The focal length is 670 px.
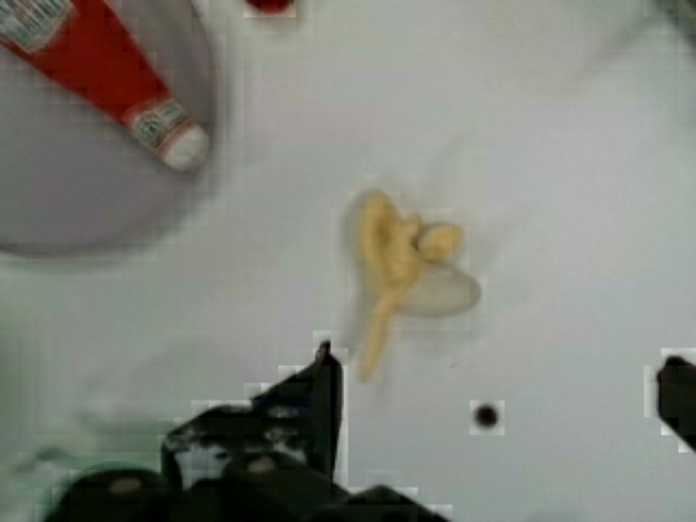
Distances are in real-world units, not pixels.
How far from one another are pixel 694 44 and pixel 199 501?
0.522m

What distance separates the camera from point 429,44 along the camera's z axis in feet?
1.635

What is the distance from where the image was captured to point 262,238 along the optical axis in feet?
1.609

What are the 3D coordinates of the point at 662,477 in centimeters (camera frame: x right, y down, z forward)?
(22.2, 15.3, 47.1)

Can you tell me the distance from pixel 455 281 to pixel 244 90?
0.208m

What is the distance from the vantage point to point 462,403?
0.478 metres

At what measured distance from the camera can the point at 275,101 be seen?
49.4 cm

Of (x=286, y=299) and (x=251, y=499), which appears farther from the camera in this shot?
(x=286, y=299)

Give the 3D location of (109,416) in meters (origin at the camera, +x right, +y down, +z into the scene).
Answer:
(-0.168, 0.110, 0.481)

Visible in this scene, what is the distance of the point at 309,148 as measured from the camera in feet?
1.619

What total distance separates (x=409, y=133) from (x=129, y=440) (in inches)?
11.74

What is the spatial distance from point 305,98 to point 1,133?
0.706 feet

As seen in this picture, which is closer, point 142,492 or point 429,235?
point 142,492

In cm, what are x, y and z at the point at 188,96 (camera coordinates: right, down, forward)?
(-11.4, -11.8, 48.3)

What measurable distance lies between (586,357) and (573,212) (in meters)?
0.107

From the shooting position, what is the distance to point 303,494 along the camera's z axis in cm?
9.3

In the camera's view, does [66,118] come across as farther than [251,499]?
Yes

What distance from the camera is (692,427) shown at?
0.151 metres

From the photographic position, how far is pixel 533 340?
1.580 ft

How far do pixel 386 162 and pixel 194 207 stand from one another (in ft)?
0.471

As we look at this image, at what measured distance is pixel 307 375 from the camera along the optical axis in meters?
0.141
